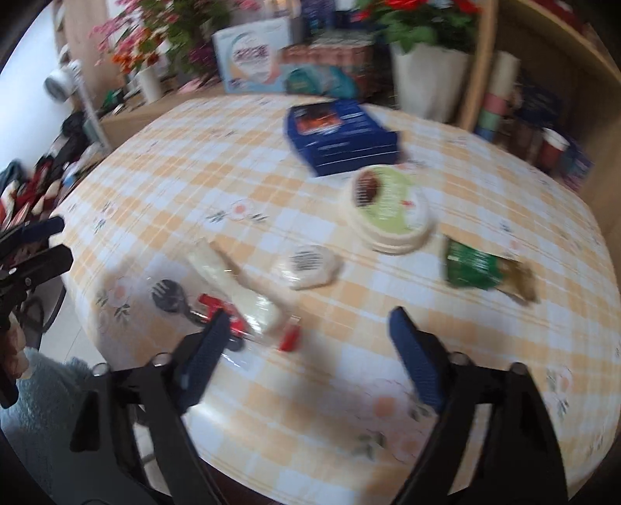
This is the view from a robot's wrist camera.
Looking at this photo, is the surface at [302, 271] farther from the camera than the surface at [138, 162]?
no
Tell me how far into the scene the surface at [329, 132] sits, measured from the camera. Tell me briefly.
Maybe 0.318 m.
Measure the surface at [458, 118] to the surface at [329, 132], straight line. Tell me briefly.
Roughly 0.336 m in a straight line.
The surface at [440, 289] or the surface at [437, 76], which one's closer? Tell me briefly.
Closer: the surface at [440, 289]
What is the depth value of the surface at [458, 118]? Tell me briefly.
0.400 m or so.
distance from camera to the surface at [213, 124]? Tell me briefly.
Roughly 0.408 m from the viewpoint.
